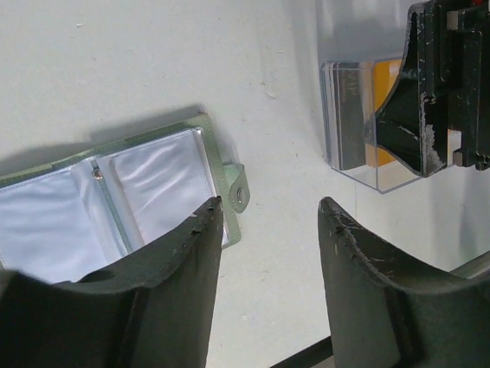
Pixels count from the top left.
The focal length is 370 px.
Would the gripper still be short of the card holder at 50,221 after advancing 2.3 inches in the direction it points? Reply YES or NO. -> NO
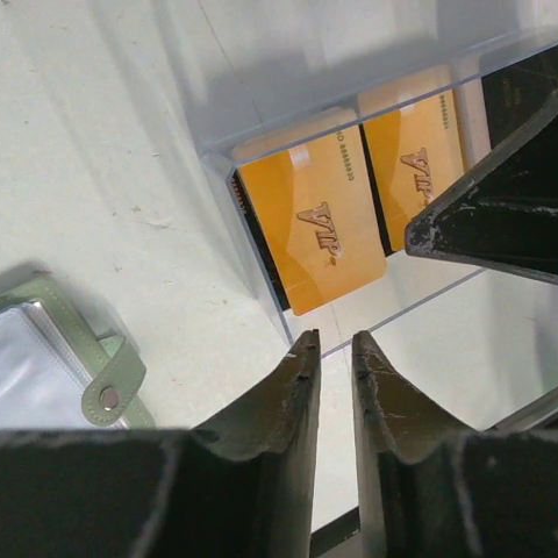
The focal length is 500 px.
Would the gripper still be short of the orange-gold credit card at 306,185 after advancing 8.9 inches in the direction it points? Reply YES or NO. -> NO
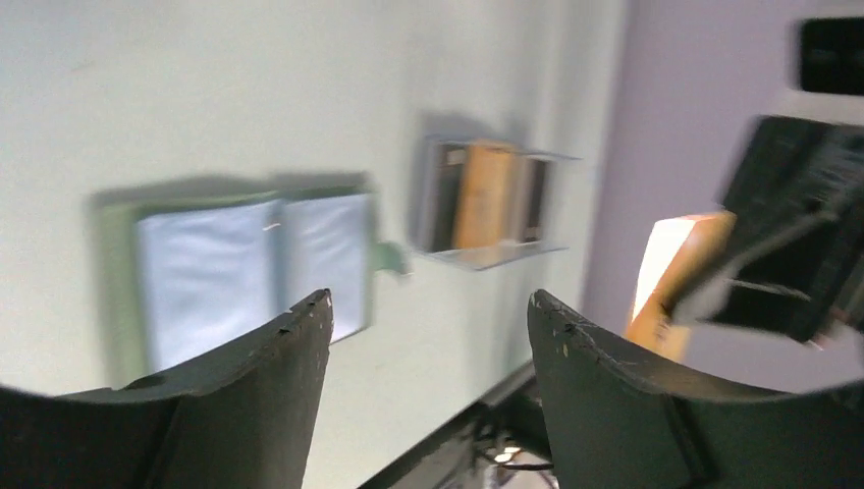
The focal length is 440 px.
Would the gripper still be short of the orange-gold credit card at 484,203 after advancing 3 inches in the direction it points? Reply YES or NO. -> YES
